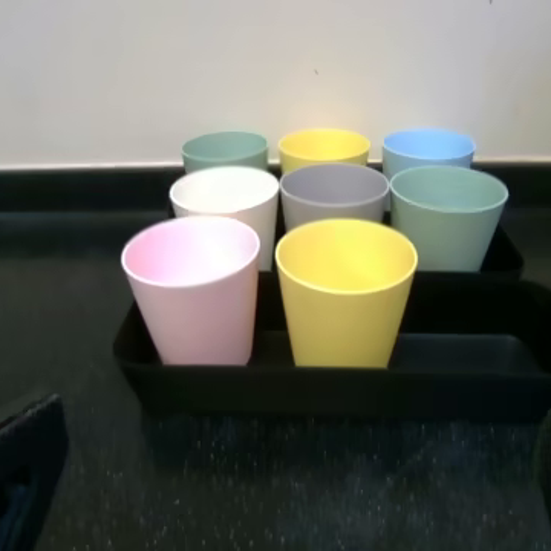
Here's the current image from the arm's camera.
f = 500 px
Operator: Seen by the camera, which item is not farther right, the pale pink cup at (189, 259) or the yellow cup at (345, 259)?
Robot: the pale pink cup
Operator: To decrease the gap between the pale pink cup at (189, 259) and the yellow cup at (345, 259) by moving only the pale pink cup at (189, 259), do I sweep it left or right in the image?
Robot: right
